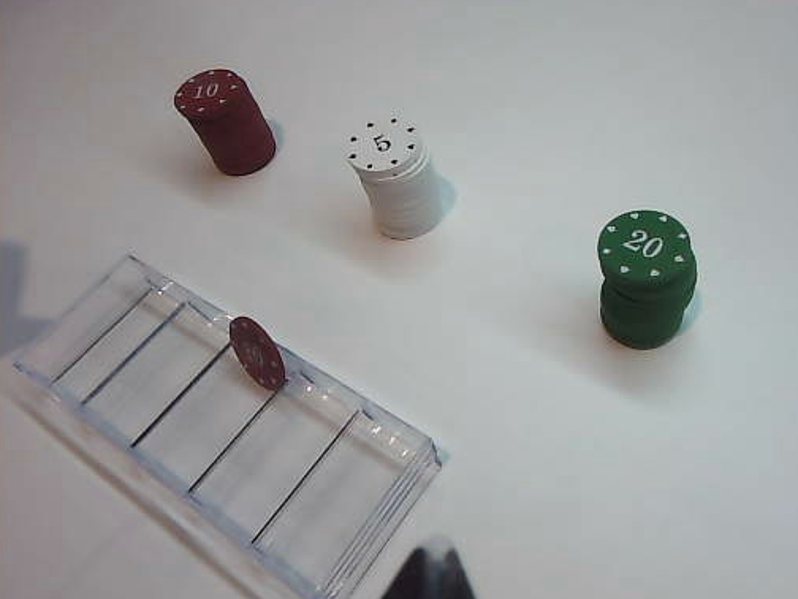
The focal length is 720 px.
Sideways adjustment for the dark red chip?

left: 10.9 cm

If the gripper moves 39 cm in the direction it points, is it still short of the dark red chip, or not? Reply YES or NO.

NO

